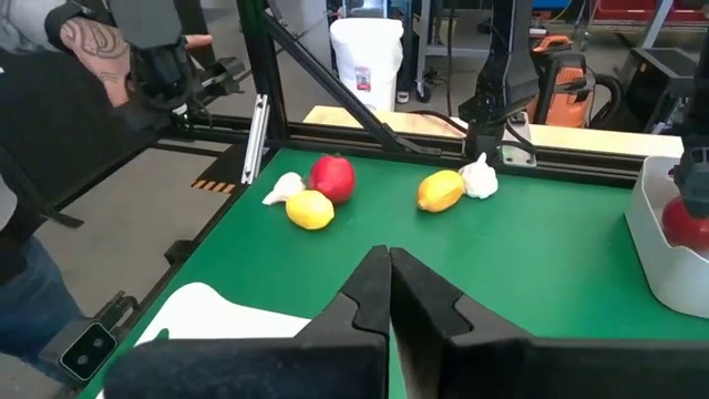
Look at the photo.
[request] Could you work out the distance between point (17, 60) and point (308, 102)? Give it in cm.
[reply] 159.6 centimeters
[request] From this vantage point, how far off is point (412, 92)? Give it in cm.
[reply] 278.4 centimeters
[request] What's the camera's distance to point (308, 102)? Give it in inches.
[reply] 105.7 inches
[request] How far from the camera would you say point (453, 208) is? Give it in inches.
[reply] 20.5 inches
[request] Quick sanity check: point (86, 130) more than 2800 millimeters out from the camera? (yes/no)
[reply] no
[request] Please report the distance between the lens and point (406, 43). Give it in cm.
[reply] 254.9 centimeters
